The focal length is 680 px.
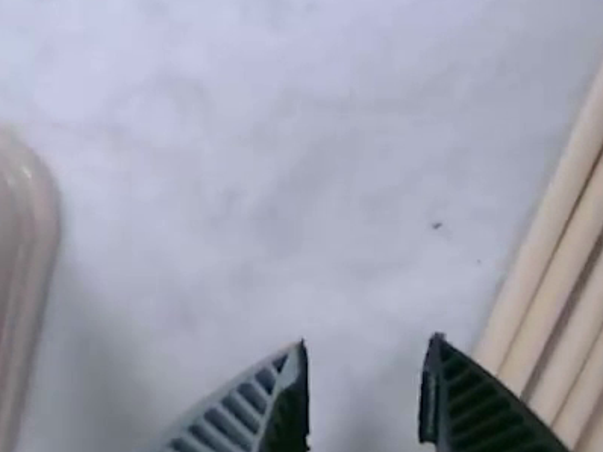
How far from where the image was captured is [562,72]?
0.12 meters

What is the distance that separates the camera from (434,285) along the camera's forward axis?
13.4cm

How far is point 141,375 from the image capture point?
15.5 centimetres

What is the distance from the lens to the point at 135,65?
0.14 meters

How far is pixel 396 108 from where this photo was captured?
0.13m

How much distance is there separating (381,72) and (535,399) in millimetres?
71

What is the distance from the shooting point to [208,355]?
15.0cm

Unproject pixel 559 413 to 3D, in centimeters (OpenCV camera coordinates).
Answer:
(5.1, 3.7, 13.2)

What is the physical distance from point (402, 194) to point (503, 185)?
19 millimetres

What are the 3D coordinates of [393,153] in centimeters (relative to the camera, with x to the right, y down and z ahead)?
(1.8, -1.4, 13.1)

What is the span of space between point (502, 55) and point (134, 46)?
0.236ft

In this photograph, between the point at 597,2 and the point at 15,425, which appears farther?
the point at 15,425

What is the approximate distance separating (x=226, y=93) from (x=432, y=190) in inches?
1.77

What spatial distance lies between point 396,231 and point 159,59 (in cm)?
5.8

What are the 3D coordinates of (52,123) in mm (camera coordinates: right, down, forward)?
(-52, -21, 148)

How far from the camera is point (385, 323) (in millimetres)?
138

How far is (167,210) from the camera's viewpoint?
5.73 inches

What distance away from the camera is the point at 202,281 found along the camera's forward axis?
0.15 metres
